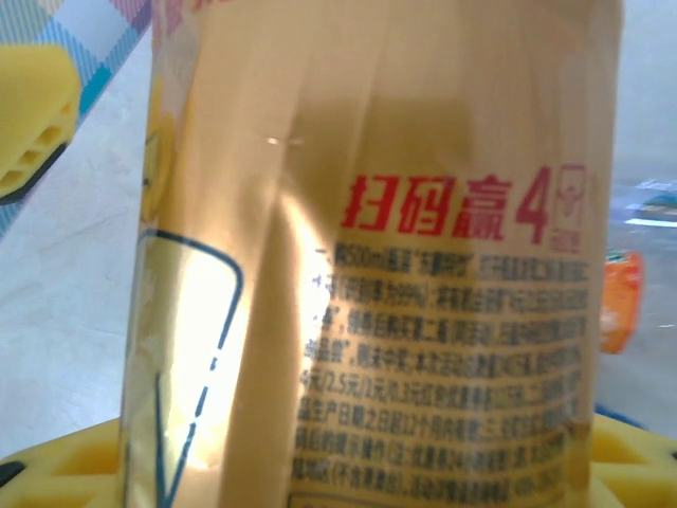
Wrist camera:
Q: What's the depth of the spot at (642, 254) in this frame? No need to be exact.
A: approx. 26cm
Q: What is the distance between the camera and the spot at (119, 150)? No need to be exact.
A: approx. 53cm
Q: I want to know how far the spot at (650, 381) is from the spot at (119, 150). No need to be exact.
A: approx. 58cm
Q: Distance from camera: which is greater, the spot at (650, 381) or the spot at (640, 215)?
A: the spot at (640, 215)
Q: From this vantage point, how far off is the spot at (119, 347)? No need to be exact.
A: approx. 40cm
